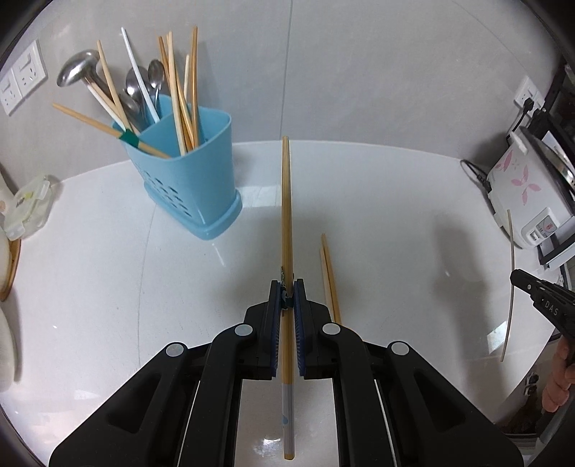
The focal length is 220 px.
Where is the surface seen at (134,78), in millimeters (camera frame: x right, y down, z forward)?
(-192, -202, 177)

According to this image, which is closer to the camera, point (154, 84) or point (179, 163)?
point (179, 163)

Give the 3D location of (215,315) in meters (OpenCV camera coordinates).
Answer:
(-0.076, 0.087, 0.224)

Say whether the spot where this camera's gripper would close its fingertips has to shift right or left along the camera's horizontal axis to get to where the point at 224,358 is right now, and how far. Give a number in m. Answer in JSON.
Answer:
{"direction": "left", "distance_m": 0.019}

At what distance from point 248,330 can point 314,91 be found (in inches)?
12.96

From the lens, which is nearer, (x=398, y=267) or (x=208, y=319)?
(x=208, y=319)

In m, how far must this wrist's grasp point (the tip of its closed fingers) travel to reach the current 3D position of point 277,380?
0.13

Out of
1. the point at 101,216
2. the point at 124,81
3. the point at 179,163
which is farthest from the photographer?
the point at 101,216

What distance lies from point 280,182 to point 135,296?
10.03 inches

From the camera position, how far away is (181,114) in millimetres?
194

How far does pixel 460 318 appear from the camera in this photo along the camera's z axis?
0.23m

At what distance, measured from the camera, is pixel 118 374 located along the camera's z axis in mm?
171

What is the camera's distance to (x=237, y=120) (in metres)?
0.31

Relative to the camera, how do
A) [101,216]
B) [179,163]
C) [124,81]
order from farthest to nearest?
1. [101,216]
2. [124,81]
3. [179,163]

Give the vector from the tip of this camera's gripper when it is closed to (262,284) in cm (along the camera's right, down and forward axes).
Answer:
(-2.5, 2.0, 11.5)

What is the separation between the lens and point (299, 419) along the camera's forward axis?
174 millimetres

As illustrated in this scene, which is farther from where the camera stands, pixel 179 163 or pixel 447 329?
pixel 447 329

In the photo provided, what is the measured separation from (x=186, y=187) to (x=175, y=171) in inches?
0.92

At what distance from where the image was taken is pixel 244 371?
6.3 centimetres

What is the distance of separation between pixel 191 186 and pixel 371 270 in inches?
8.94

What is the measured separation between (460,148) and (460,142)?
23 millimetres

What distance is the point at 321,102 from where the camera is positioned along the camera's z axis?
0.30 m

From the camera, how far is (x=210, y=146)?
0.538ft

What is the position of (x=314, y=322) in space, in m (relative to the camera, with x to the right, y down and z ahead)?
(0.012, 0.035, 0.084)

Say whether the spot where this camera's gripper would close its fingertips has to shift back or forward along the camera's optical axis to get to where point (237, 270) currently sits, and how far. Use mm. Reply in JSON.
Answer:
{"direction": "forward", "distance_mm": 121}

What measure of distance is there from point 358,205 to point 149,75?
344 mm

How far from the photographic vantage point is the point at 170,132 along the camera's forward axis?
203mm
